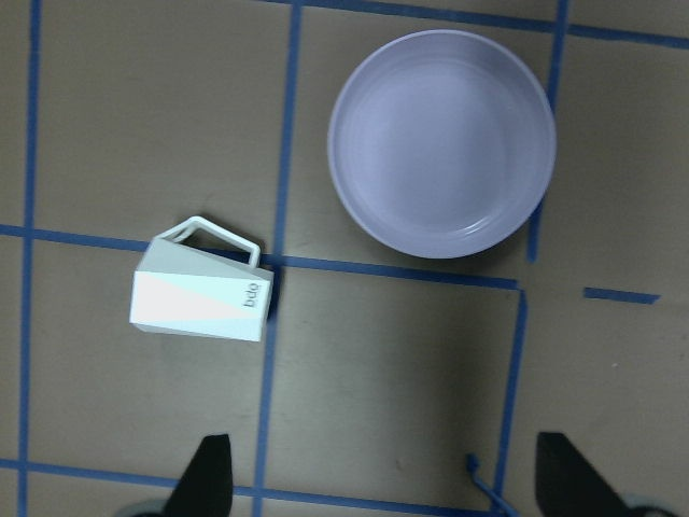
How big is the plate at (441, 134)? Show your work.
Actual size ≈ 19.8 cm
Edge pixels: (441, 30), (441, 257)
Apparent size = 257 − 30 = 227 px
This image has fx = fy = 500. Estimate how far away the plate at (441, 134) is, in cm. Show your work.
Distance = focal length × actual size / apparent size = 500 × 19.8 / 227 = 43.6 cm
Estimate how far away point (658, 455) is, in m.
0.499
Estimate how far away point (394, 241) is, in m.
0.455
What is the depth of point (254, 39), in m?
0.456
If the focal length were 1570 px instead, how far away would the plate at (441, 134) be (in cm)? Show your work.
Distance = focal length × actual size / apparent size = 1570 × 19.8 / 227 = 136.9 cm
